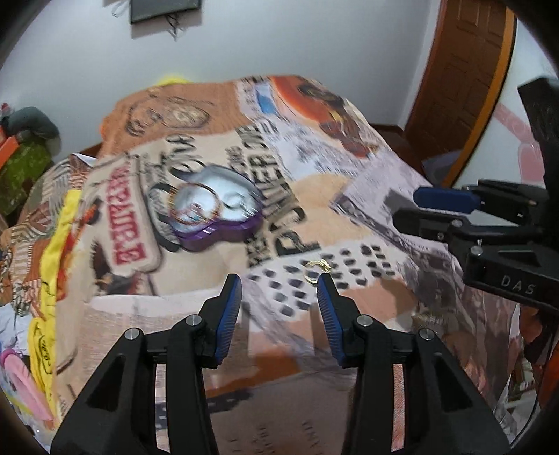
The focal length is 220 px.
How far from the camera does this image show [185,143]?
13.66 inches

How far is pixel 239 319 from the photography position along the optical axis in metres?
0.150

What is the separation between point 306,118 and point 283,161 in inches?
13.02

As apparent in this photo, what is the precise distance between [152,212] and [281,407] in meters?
0.247

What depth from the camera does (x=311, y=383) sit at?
0.112 metres

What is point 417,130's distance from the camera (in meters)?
1.635

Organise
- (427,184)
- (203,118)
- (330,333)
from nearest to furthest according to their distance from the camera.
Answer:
(330,333) → (427,184) → (203,118)

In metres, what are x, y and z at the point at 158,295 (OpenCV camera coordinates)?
(-0.117, 0.067, 0.175)

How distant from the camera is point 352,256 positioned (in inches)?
7.61

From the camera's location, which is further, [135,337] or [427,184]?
[427,184]

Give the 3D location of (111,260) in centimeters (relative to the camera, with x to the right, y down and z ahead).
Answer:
(-18.4, 3.8, 18.0)

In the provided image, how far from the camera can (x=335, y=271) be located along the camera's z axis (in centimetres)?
18.2

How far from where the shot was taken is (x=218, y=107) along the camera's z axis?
1.769ft

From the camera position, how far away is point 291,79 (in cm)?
63.4

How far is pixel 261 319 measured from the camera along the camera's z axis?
0.149 meters

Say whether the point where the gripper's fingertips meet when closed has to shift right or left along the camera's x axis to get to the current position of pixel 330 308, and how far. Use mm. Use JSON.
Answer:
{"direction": "right", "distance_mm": 23}

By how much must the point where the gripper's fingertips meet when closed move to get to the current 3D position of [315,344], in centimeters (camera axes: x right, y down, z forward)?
(2.5, 4.9, 0.4)

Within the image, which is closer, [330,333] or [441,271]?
[330,333]

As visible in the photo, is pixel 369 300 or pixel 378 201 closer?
pixel 369 300

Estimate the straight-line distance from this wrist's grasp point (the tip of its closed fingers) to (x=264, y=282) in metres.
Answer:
0.044

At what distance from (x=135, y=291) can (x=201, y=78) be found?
4.377 feet

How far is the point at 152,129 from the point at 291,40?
1.185m

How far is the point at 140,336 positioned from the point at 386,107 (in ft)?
7.449

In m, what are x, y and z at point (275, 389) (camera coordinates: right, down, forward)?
(-0.003, 0.105, 0.109)

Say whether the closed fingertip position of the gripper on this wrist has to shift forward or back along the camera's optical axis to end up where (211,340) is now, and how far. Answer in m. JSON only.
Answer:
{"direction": "back", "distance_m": 0.059}

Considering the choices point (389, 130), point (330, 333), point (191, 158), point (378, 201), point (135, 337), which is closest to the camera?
point (135, 337)

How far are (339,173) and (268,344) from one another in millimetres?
237
